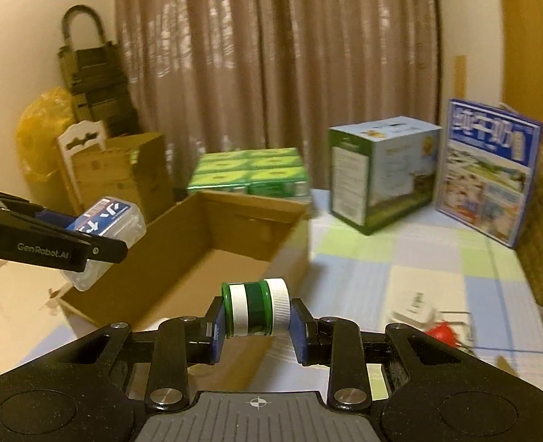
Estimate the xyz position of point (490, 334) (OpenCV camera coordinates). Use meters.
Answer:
(0.340, 0.171, 0.373)

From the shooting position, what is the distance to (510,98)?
543mm

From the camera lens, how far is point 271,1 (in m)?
1.264

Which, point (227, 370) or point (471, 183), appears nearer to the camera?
point (227, 370)

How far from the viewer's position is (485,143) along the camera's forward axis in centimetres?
53.9

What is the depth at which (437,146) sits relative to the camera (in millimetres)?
674

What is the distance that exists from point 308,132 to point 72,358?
162.1cm

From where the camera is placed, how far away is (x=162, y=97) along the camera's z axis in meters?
1.767

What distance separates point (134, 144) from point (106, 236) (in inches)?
45.74

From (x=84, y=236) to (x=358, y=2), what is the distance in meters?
1.574

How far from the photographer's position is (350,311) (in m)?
0.458

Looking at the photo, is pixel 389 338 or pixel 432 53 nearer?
pixel 389 338

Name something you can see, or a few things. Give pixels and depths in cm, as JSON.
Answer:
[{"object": "floss box", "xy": [108, 225], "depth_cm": 22.9}]

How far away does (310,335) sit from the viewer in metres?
0.096

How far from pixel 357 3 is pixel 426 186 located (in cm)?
108.4

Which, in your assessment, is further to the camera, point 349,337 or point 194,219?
point 194,219

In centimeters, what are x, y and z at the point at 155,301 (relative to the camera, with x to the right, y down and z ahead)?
(-19.2, 13.3, 48.4)

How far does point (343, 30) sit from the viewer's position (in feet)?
4.191
